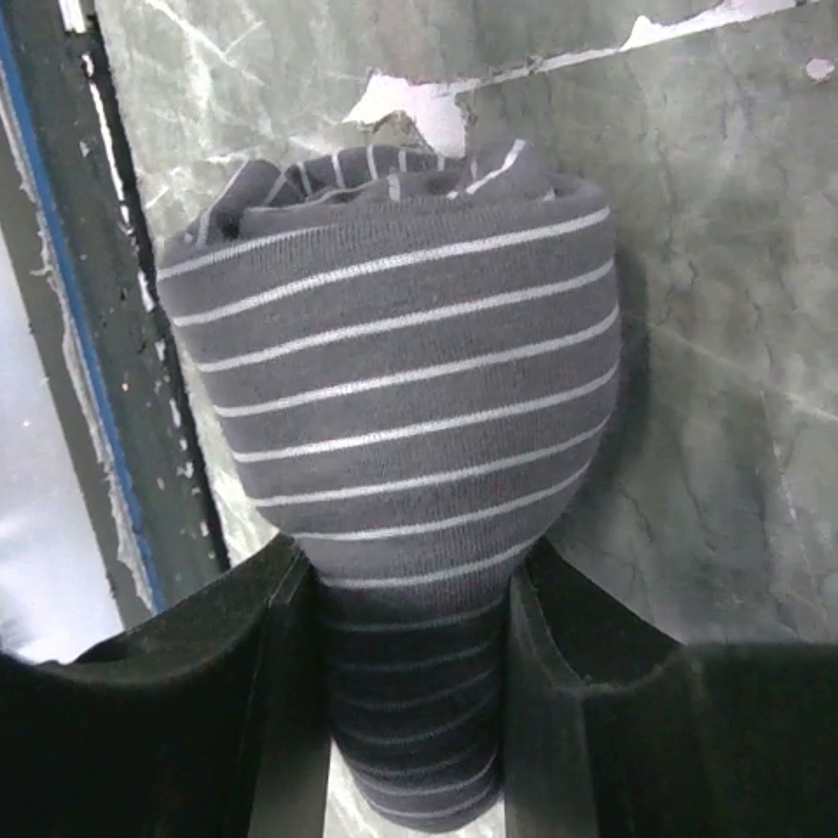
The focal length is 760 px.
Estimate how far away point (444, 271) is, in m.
0.085
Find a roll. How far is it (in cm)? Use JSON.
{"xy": [395, 350], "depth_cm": 8.8}
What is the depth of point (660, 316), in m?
0.117
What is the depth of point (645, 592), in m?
0.136
